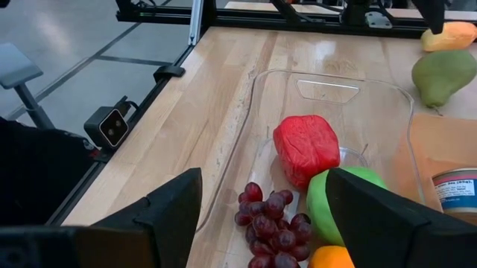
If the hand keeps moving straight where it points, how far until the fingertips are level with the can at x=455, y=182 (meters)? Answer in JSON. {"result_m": 0.092}
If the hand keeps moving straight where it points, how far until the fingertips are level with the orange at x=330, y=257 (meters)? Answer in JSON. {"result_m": 0.048}
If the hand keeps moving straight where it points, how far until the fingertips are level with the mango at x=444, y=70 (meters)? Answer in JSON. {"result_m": 0.273}
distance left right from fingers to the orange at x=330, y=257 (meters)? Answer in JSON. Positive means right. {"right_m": 0.061}
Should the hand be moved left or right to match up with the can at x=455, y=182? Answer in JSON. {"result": "right"}
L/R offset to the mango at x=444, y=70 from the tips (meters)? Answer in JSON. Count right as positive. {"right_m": 0.294}
